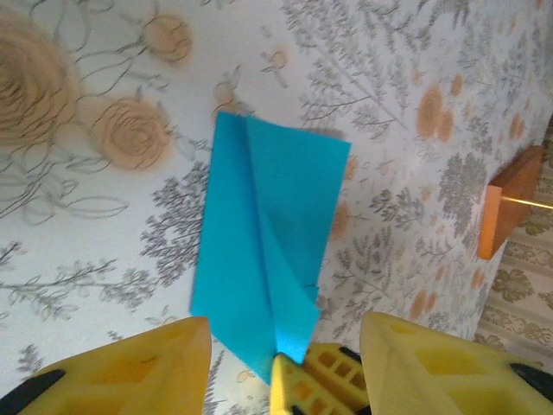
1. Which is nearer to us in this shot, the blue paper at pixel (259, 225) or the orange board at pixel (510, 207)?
blue paper
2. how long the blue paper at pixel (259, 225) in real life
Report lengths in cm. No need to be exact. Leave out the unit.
14
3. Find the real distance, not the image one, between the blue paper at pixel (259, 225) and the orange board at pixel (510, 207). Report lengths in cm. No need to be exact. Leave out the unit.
48
